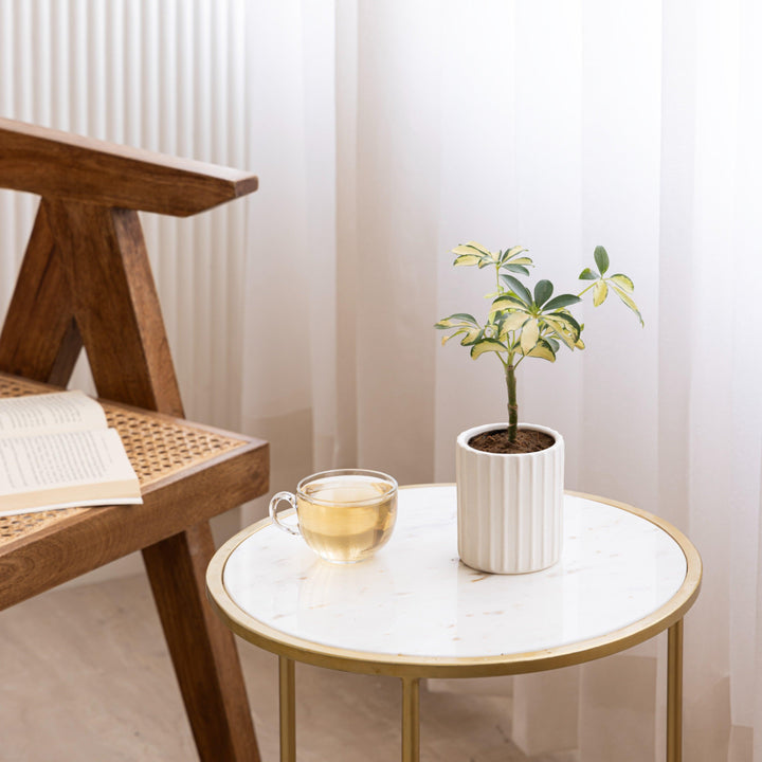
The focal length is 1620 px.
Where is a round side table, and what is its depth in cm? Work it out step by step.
Location: (460, 603)
Edge pixels: (215, 608), (697, 591)
Size in the image = √((697 - 215)² + (608 - 591)²) = 482 px
Actual size ≈ 42.9 cm
Distance from the camera = focal length × actual size / size in the image = 1620 × 42.9 / 482 = 144.2 cm
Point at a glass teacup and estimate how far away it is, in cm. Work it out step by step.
Location: (342, 512)
Edge pixels: (270, 515), (396, 510)
Size in the image = √((396 - 270)² + (515 - 510)²) = 126 px
Actual size ≈ 11.6 cm
Distance from the camera = focal length × actual size / size in the image = 1620 × 11.6 / 126 = 149.1 cm
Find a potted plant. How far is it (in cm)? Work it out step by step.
Location: (514, 448)
Edge pixels: (502, 572), (524, 251)
Size in the image = √((524 - 502)² + (572 - 251)²) = 322 px
Actual size ≈ 29.1 cm
Distance from the camera = focal length × actual size / size in the image = 1620 × 29.1 / 322 = 146.4 cm
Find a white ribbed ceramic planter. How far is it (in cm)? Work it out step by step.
Location: (509, 505)
Edge pixels: (506, 423), (511, 573)
Size in the image = √((511 - 506)² + (573 - 423)²) = 150 px
Actual size ≈ 13.5 cm
Distance from the camera = focal length × actual size / size in the image = 1620 × 13.5 / 150 = 145.8 cm
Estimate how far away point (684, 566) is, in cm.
148.7
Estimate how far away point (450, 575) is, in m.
1.49
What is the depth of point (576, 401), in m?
1.98
